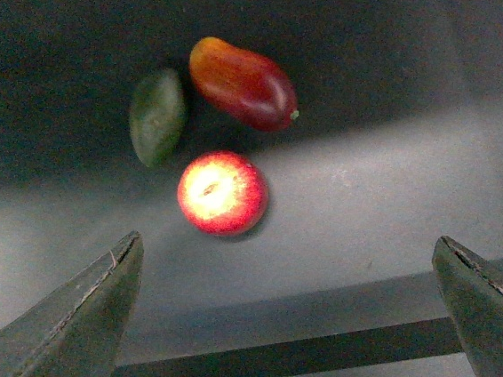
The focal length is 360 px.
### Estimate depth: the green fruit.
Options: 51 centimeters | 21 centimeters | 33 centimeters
33 centimeters

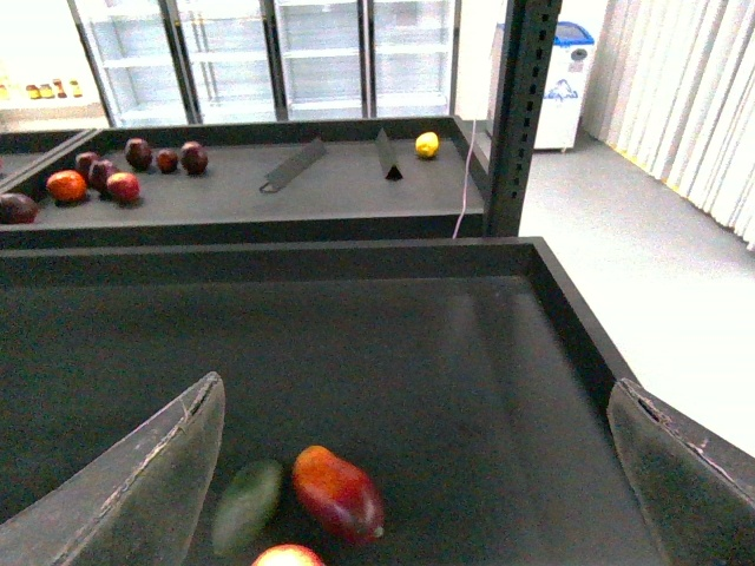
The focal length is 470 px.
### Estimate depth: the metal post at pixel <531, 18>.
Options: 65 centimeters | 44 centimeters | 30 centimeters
65 centimeters

